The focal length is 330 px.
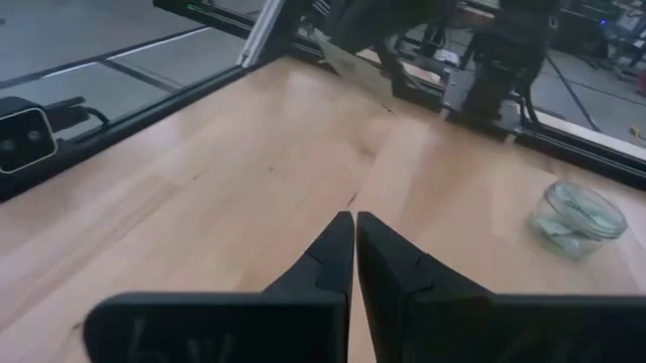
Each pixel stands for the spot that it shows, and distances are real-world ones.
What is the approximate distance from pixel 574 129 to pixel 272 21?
0.58m

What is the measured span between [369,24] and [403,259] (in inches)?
5.83

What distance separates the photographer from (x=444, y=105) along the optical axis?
519 mm

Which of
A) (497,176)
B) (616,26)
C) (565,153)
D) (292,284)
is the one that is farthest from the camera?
(616,26)

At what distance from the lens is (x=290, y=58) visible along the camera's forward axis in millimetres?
583

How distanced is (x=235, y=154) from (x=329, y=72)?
0.986 feet

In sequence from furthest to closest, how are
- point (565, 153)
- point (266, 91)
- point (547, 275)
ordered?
point (565, 153) → point (266, 91) → point (547, 275)

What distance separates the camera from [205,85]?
43.8 centimetres

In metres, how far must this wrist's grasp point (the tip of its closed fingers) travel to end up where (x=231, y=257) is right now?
0.17

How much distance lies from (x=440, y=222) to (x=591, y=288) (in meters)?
0.15

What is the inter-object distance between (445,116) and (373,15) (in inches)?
15.24

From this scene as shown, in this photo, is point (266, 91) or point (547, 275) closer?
point (547, 275)

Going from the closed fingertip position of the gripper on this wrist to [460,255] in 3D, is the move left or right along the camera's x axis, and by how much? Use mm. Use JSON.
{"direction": "right", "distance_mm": 118}

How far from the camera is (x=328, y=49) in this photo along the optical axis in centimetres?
17.4

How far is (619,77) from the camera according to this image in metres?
4.09

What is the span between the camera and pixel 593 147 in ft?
1.72

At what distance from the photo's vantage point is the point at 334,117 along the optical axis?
45.3 cm

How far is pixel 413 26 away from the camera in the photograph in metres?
0.19

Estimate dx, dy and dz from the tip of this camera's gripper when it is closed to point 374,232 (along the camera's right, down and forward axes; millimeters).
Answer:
(3, -5, -23)

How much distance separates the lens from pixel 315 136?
404 millimetres

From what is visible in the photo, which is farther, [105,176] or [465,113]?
[465,113]

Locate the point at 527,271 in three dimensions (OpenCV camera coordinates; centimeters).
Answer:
(19.3, 8.5, 30.6)

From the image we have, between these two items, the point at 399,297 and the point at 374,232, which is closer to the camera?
the point at 399,297

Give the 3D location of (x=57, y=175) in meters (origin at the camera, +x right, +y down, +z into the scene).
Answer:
(-0.224, -0.005, 0.274)

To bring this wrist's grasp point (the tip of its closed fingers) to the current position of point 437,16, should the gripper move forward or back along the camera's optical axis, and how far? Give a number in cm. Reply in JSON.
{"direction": "forward", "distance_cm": 8.5}

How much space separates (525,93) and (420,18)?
38.1cm

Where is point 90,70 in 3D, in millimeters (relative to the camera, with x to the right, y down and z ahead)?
(-1317, -634, 1838)
